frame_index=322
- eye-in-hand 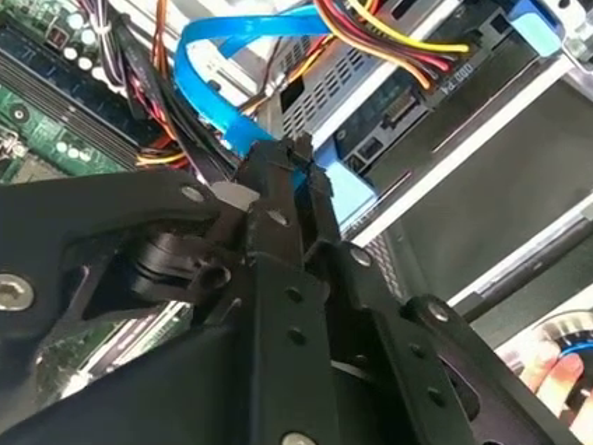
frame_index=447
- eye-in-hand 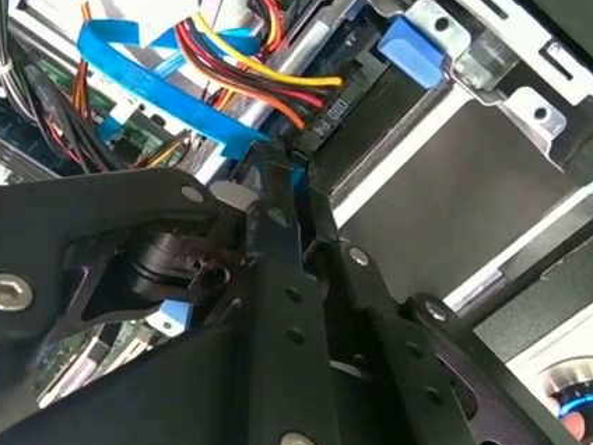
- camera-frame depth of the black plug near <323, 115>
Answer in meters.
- Approximately 0.149 m
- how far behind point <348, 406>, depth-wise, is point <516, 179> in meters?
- Approximately 0.112 m
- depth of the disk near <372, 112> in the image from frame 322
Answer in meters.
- Approximately 0.194 m
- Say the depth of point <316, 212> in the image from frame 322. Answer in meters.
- Approximately 0.142 m
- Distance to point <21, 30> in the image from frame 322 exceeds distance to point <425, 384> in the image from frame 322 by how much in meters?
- Approximately 0.202 m
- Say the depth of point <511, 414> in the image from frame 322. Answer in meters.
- Approximately 0.101 m
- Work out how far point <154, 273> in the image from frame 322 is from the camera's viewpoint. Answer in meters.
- Approximately 0.105 m
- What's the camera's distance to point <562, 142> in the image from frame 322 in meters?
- Approximately 0.239 m
